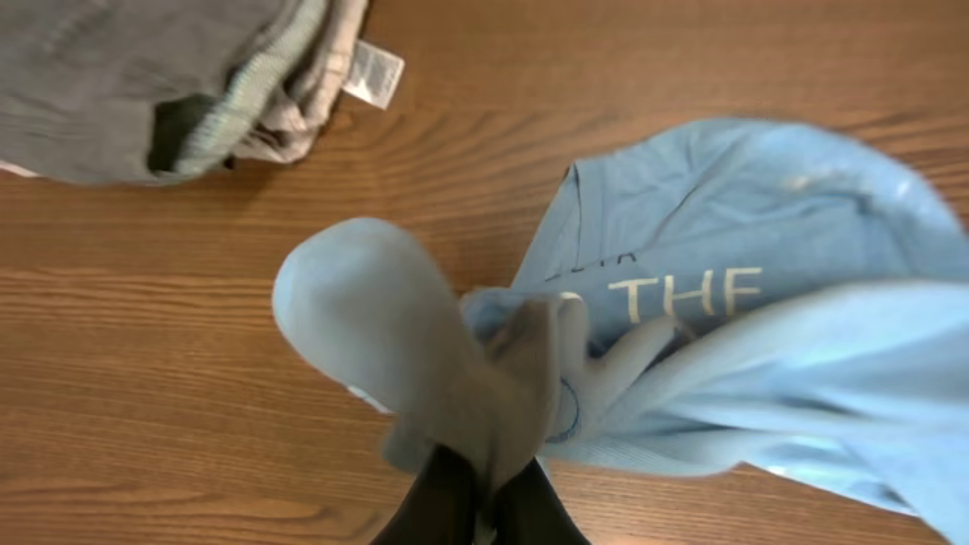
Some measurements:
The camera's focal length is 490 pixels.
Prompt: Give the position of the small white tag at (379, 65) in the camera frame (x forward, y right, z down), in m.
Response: [0.345, -0.075, -0.146]

